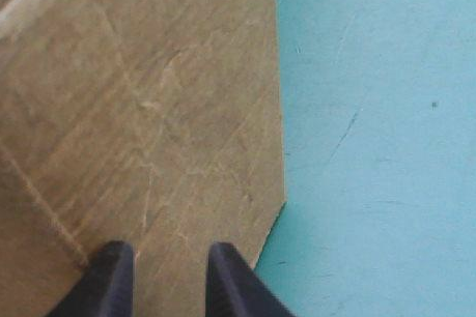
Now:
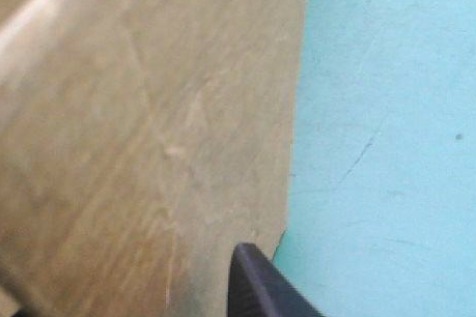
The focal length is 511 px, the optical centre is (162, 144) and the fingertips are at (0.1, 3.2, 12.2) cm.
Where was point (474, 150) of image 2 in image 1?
[449, 115]
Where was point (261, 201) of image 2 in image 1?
[251, 168]
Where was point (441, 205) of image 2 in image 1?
[425, 167]
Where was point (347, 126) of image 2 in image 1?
[332, 106]
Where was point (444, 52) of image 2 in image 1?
[412, 31]
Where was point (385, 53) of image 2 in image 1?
[359, 38]
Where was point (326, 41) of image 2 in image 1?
[304, 33]
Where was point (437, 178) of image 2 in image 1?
[418, 143]
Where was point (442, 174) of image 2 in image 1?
[423, 139]
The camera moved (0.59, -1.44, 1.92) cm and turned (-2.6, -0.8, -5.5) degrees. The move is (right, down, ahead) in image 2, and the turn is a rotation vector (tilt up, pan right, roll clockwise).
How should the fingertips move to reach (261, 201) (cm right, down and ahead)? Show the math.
In image 1: (251, 168)
Lens distortion: small
Without the rotation = (251, 168) rotated by (2.6, 0.8, 5.5) degrees = (257, 154)
Parallax in y = 154 - 201 = -47 px
Pixels from centre = 154 - 144 = 10 px
Depth = (focal length * move down - pixels from centre * move ahead) / parallax = (511 * (-1.44) - 10 * 1.92) / (-47) = (-735.84 - 19.2) / (-47) = -755.04 / (-47) = 16.1 cm
Right of the camera = (x - centre x) * depth / focal length = (261 - 162) * 16.1 / 511 = 3.1 cm
Down from the camera = (y - centre y) * depth / focal length = (201 - 144) * 16.1 / 511 = 1.8 cm
Offset = (right, down, depth) - fingertips = (3.1, 1.8, 16.1) - (0.1, 3.2, 12.2) = (3.0, -1.4, 3.9) cm
Between the fingers? no
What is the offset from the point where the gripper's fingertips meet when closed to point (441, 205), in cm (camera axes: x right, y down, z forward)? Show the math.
In image 1: (425, 167)
Lens distortion: small
Without the rotation = (425, 167) rotated by (2.6, 0.8, 5.5) degrees = (431, 169)
Parallax in y = 169 - 205 = -36 px
Pixels from centre = 169 - 144 = 25 px
Depth = (focal length * move down - pixels from centre * move ahead) / parallax = (511 * (-1.44) - 25 * 1.92) / (-36) = (-735.84 - 48) / (-36) = -783.84 / (-36) = 21.8 cm
Right of the camera ~ 11.7 cm
Down from the camera ~ 2.6 cm
Offset = (right, down, depth) - fingertips = (11.7, 2.6, 21.8) - (0.1, 3.2, 12.2) = (11.6, -0.6, 9.6) cm
Between the fingers? no
